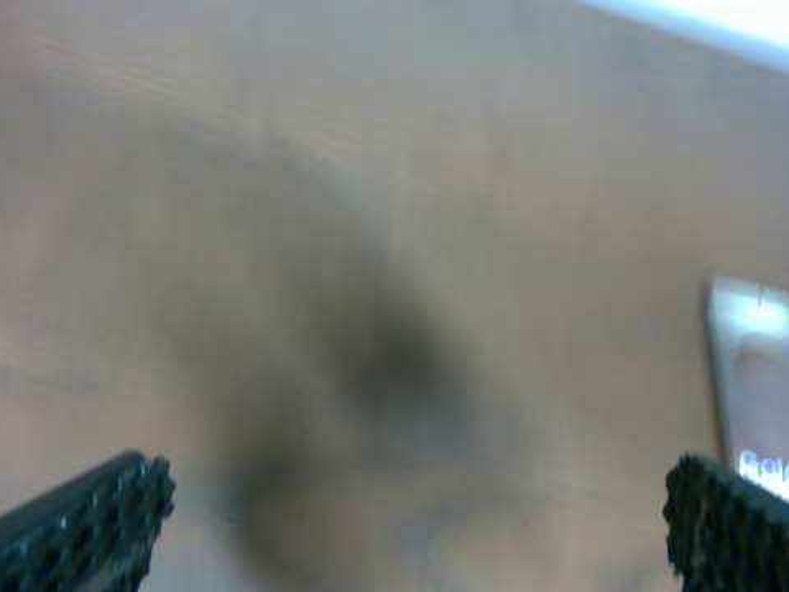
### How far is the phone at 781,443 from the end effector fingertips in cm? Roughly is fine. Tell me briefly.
Estimated at 33 centimeters.

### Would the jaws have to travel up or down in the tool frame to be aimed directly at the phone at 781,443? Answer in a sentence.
Move down.

